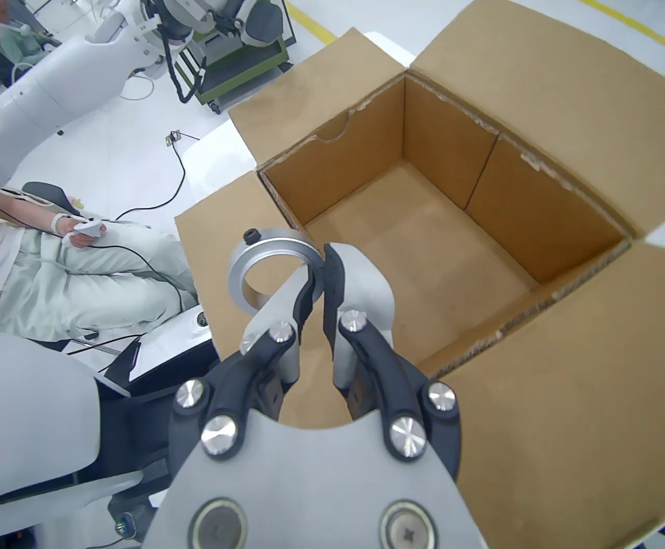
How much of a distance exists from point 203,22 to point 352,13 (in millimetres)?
2207

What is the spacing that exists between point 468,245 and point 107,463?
2.764 feet

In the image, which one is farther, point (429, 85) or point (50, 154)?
point (50, 154)

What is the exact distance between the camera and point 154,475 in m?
0.581

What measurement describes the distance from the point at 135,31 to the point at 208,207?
24.7 cm

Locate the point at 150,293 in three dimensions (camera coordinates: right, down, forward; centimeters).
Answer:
(-49.8, 8.9, 71.6)

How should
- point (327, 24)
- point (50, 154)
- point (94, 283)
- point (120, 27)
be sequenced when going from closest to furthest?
point (120, 27), point (94, 283), point (327, 24), point (50, 154)

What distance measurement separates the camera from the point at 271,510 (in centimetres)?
4.5

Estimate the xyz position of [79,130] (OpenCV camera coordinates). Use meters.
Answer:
(-2.213, -1.217, 2.118)

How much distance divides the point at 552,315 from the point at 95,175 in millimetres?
2548

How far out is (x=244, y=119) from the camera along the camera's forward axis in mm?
345

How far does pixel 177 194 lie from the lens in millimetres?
1469

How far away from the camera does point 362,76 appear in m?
0.318

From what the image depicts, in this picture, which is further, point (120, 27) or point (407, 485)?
point (120, 27)

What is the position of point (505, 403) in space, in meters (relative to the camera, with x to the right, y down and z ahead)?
(0.130, 0.098, 0.163)

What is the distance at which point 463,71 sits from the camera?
26.2 cm

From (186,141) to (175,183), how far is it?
0.338 meters

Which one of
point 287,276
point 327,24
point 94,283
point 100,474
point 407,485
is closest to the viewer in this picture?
point 407,485

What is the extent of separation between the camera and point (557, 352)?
0.536ft

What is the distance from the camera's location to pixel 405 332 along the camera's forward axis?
0.344m

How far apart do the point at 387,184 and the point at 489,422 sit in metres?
0.367

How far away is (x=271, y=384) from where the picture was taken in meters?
0.079
